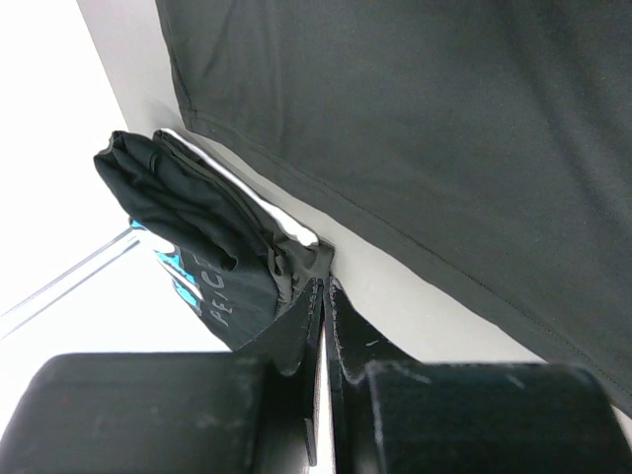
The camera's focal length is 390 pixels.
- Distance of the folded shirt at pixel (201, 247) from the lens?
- 11.6 in.
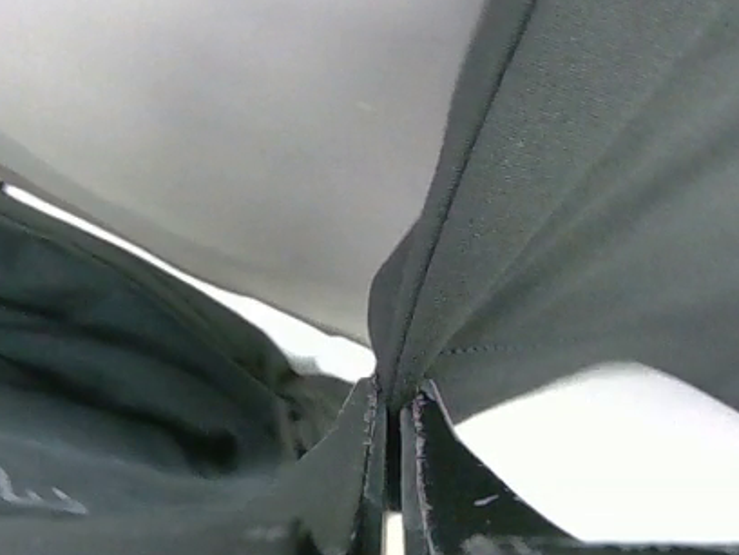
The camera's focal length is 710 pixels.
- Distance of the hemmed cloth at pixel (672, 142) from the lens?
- 6.6 in.
